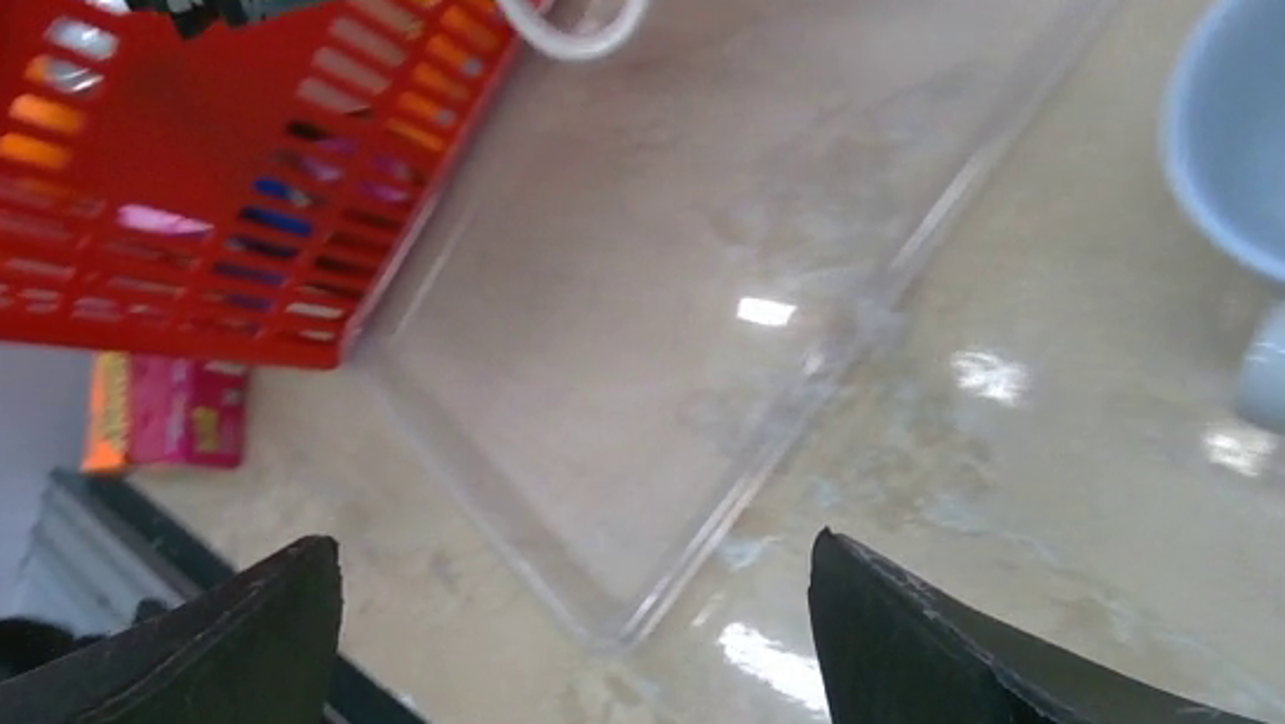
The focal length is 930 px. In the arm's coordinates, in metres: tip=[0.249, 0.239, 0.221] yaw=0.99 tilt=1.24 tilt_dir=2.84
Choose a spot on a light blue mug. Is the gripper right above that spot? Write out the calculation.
Light blue mug: pixel (1236, 114)
Going straight down, the gripper lands at: (971, 621)
Offset right in the image ≈ 0.097 m
Offset up in the image ≈ 0.106 m
Image right, in the arm's axes = (cos(yaw), sin(yaw)) = (cos(0.99), sin(0.99)) = (0.549, 0.836)
Image up, in the arm's axes = (-sin(yaw), cos(yaw)) = (-0.836, 0.549)
Move = offset right * image right + offset up * image up = 0.097 * (0.549, 0.836) + 0.106 * (-0.836, 0.549) = (-0.035, 0.139) m
Target = tip + move = (0.249, 0.239) + (-0.035, 0.139) = (0.214, 0.378) m
Distance to move = sqrt((-0.035)^2 + 0.139^2) = 0.143 m
Lined up (within 0.02 m)? 0.143 >= 0.02, so no
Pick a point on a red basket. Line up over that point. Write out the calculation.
Red basket: pixel (41, 168)
Going straight down, the gripper lands at: (971, 621)
Offset right in the image ≈ -0.255 m
Offset up in the image ≈ 0.168 m
Image right, in the arm's axes = (cos(yaw), sin(yaw)) = (cos(0.99), sin(0.99)) = (0.549, 0.836)
Image up, in the arm's axes = (-sin(yaw), cos(yaw)) = (-0.836, 0.549)
Move = offset right * image right + offset up * image up = -0.255 * (0.549, 0.836) + 0.168 * (-0.836, 0.549) = (-0.280, -0.121) m
Target = tip + move = (0.249, 0.239) + (-0.280, -0.121) = (-0.031, 0.118) m
Distance to move = sqrt((-0.280)^2 + (-0.121)^2) = 0.305 m
Lined up before the move (within 0.02 m)? 0.305 >= 0.02, so no
